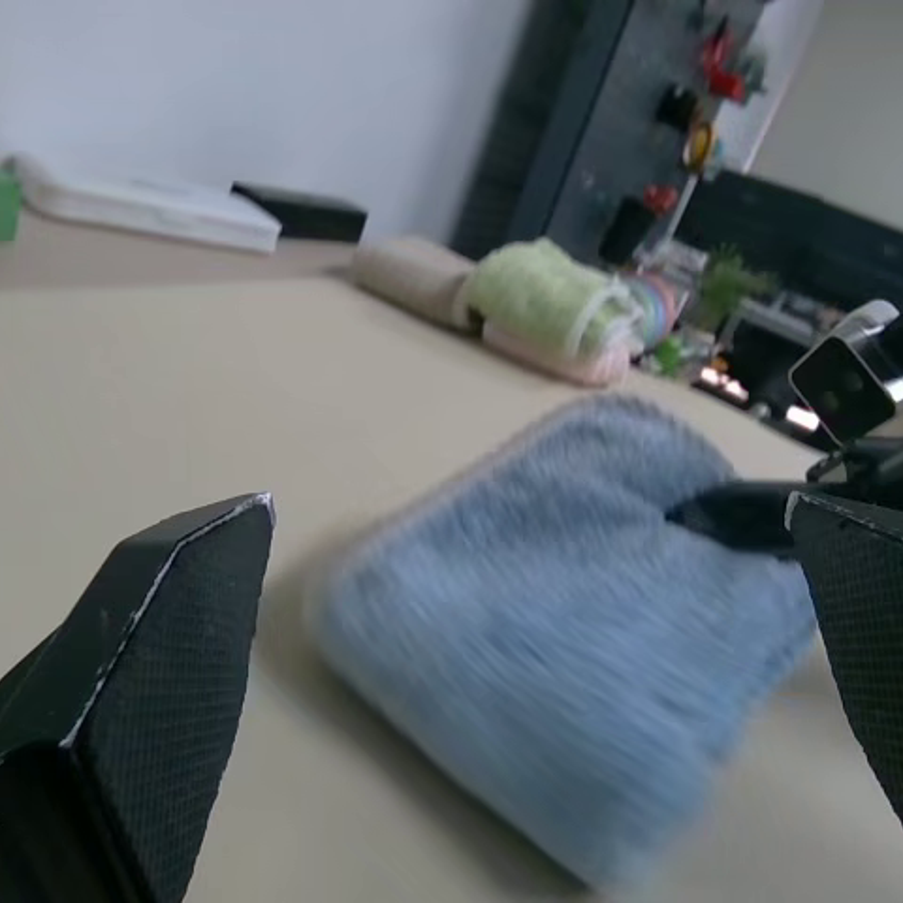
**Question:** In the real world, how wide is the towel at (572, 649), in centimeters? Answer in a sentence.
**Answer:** The towel at (572, 649) measures 11.3cm across.

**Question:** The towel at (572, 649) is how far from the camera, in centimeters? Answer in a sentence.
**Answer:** Seen from the camera, the towel at (572, 649) lies at a depth of 20.0cm.

